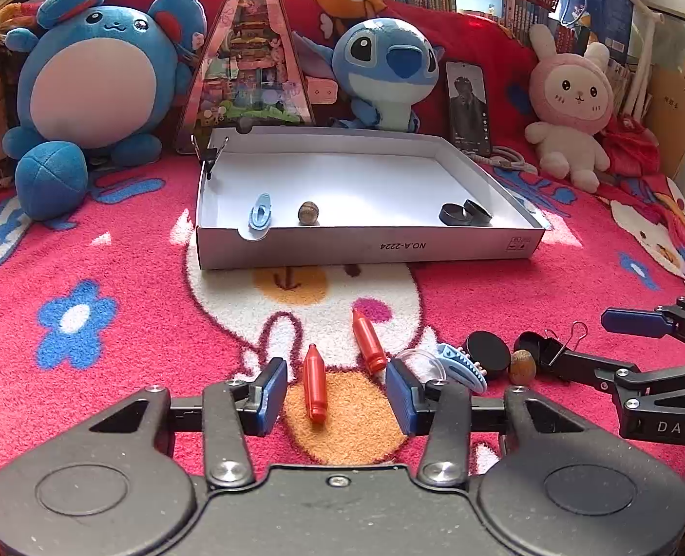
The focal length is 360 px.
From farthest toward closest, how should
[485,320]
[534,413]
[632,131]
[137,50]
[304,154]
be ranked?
[632,131]
[304,154]
[137,50]
[485,320]
[534,413]

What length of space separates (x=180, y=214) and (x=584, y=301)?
371 mm

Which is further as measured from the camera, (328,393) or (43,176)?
(43,176)

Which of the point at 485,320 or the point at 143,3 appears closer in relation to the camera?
the point at 485,320

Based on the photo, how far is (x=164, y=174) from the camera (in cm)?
34.3

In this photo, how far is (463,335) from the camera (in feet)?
0.766

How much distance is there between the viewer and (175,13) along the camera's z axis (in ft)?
0.991

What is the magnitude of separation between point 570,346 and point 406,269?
0.147 meters

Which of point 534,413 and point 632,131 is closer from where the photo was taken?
point 534,413

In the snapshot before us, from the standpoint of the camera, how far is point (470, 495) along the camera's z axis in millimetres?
53

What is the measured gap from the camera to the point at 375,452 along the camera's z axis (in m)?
0.162

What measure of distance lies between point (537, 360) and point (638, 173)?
2.033ft

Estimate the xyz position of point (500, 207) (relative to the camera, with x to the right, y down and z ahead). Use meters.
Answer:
(0.170, -0.076, 0.361)

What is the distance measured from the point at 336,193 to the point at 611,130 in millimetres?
622

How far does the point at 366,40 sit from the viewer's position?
37.2cm

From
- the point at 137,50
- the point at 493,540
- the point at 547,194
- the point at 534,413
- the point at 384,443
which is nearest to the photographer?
the point at 493,540

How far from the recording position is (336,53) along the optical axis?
397 mm

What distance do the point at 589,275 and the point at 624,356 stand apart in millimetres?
106

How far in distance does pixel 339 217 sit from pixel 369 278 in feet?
0.260

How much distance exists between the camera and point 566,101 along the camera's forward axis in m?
0.478

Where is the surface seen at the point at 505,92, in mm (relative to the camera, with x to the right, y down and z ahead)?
(297, -337, 550)

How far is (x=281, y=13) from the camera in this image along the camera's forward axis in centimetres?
31.6

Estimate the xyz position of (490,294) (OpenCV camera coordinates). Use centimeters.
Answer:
(11.7, 1.3, 27.0)
